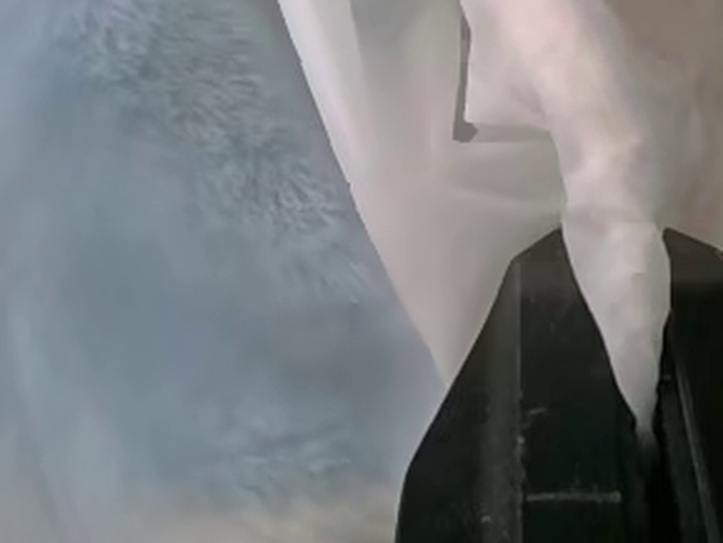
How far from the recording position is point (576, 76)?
0.072 metres

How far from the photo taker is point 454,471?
0.063m

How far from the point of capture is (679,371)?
0.209 ft

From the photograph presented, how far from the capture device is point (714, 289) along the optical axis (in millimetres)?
67

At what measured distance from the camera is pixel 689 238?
2.73 inches
